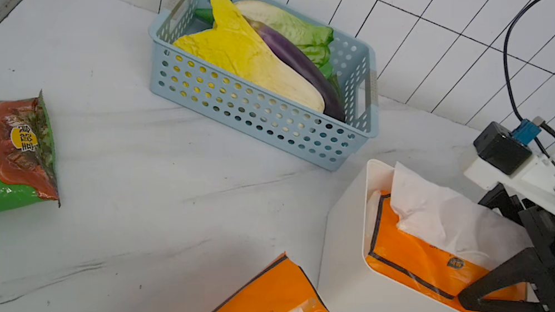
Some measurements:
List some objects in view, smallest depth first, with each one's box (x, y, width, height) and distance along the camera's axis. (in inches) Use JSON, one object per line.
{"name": "purple eggplant", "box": [249, 20, 96, 102], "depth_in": 19.5}
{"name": "green leafy vegetable", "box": [195, 0, 139, 78], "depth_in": 21.1}

